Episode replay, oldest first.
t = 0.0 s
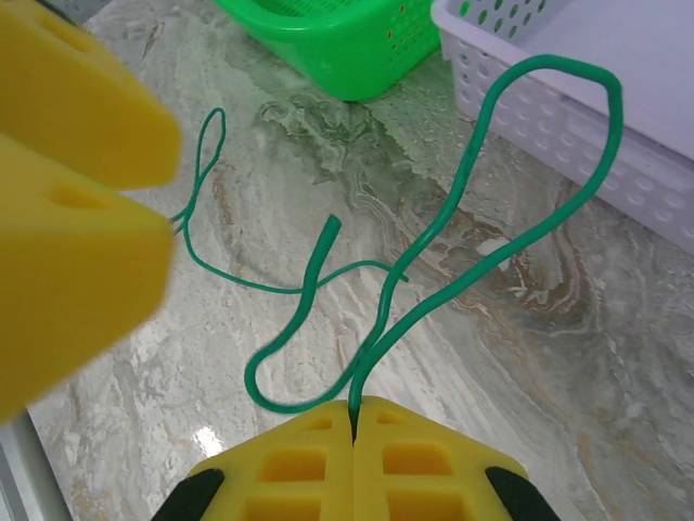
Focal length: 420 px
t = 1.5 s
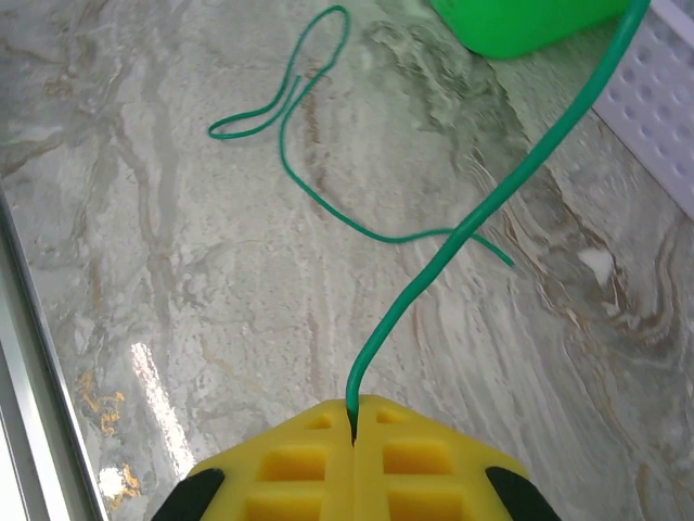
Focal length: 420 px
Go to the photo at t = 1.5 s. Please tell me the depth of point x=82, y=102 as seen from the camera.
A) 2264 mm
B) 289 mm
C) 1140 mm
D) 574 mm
B)
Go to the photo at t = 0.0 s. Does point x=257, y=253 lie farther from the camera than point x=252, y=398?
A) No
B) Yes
B)
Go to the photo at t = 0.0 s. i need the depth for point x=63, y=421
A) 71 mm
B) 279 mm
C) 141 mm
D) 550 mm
B)
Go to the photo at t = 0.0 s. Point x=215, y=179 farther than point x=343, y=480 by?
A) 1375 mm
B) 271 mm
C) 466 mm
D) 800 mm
B)
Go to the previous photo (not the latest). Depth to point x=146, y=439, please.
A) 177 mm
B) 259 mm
B)
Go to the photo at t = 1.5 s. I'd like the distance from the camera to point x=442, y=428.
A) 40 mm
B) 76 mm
B)
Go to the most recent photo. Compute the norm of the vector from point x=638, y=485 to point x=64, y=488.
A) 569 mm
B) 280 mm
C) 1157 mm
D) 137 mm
B)
